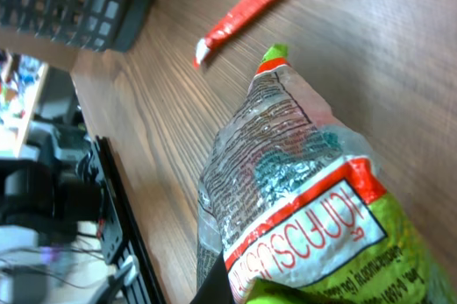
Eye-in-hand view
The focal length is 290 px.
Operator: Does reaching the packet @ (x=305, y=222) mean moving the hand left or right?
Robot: Pretty sure it's right.
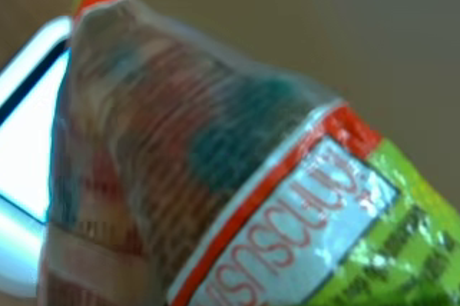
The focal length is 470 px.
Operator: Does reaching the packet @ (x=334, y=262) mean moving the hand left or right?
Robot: Pretty sure it's right.
